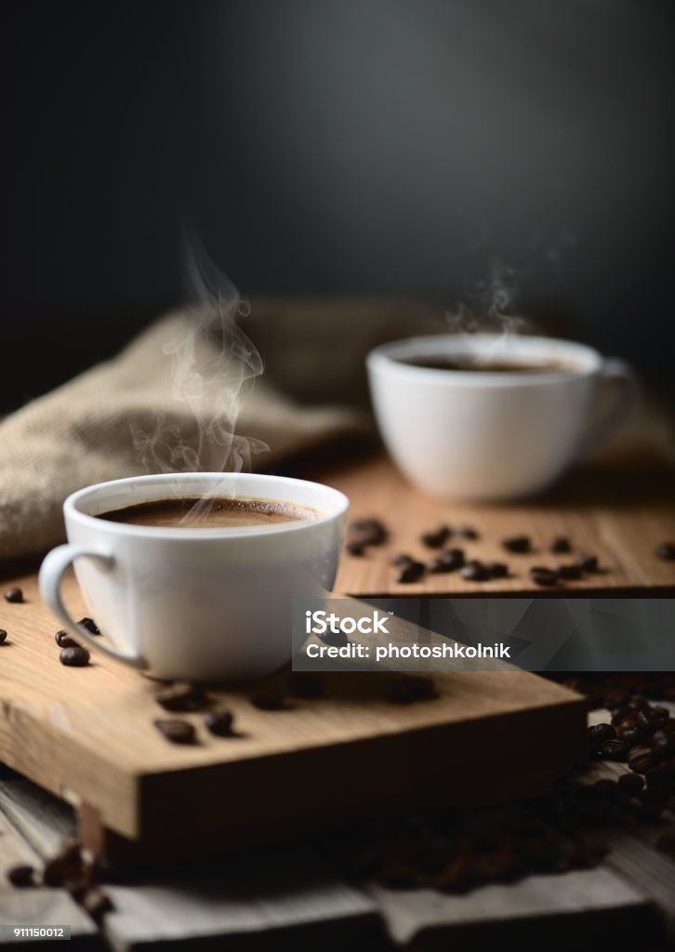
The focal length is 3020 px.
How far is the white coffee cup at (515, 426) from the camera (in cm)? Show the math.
Edges: (371, 403), (630, 403)
Real size ≈ 10.3 cm
Size in pixels = 630 - 371 = 259 px
Distance from the camera = focal length × real size / size in pixels = 3020 × 10.3 / 259 = 120.1 cm
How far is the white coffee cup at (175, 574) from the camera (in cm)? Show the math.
Edges: (39, 576), (336, 576)
Real size ≈ 9.5 cm
Size in pixels = 336 - 39 = 297 px
Distance from the camera = focal length × real size / size in pixels = 3020 × 9.5 / 297 = 96.6 cm
